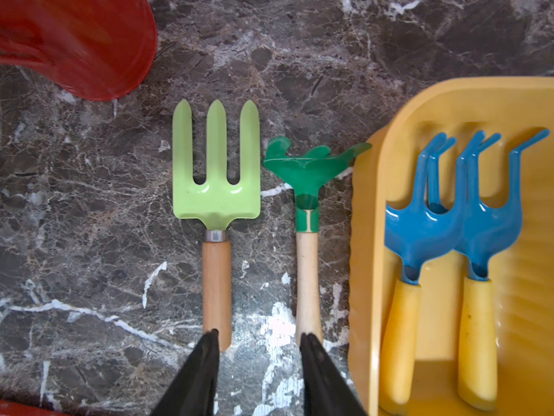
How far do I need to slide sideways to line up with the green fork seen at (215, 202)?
37 millimetres to the left

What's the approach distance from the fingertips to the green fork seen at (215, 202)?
114 millimetres

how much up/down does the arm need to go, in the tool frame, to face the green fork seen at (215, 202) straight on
5 millimetres up

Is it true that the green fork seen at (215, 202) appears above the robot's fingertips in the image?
yes

